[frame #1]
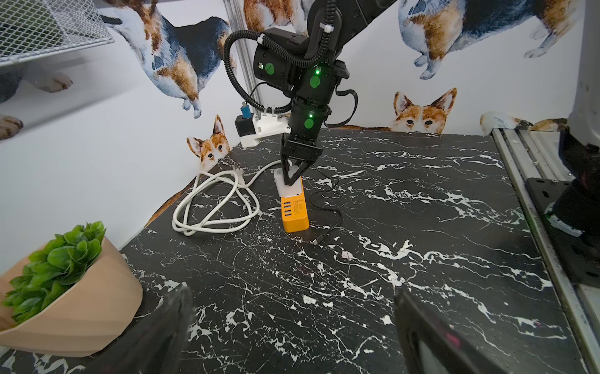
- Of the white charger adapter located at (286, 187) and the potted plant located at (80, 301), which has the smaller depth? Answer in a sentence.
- Between the white charger adapter located at (286, 187) and the potted plant located at (80, 301), the one that comes first in depth is the potted plant.
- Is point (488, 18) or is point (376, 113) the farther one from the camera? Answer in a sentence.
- Measured from the camera, the farther of point (488, 18) and point (376, 113) is point (376, 113).
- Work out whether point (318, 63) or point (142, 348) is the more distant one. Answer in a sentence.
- Comparing how far point (318, 63) and point (142, 348) are from the camera, the farther is point (318, 63).
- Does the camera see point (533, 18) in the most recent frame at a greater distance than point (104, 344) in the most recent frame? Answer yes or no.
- yes
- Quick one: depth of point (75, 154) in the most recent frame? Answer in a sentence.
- The scene depth at point (75, 154) in the most recent frame is 39.4 cm.
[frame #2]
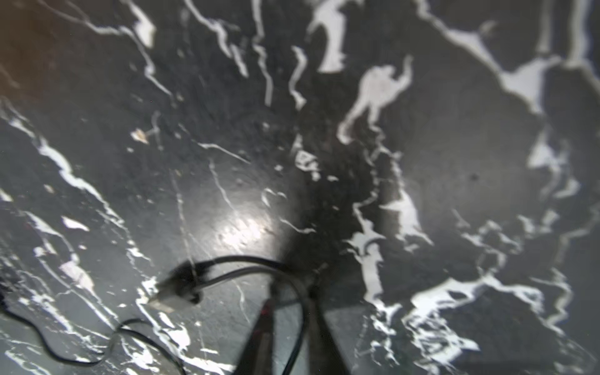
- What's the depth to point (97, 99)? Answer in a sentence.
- The depth of point (97, 99) is 6.7 cm.
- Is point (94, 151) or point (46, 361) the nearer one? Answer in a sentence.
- Out of point (94, 151) and point (46, 361), closest to the camera is point (94, 151).
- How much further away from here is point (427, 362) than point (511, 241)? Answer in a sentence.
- How much farther point (427, 362) is than point (511, 241) from the camera: 3.2 cm.
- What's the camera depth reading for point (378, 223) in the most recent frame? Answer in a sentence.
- The estimated depth of point (378, 223) in the most recent frame from the camera is 7.3 cm.
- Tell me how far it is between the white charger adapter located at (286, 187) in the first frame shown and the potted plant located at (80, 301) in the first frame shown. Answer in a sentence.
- A straight line from the white charger adapter located at (286, 187) in the first frame shown to the potted plant located at (80, 301) in the first frame shown would be 31.9 cm long.
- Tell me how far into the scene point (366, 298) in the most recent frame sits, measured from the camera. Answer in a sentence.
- The range from the camera to point (366, 298) in the most recent frame is 8.9 cm.
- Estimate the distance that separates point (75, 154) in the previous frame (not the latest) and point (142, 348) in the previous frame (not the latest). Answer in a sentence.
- The actual distance between point (75, 154) in the previous frame (not the latest) and point (142, 348) in the previous frame (not the latest) is close to 50.2 cm.
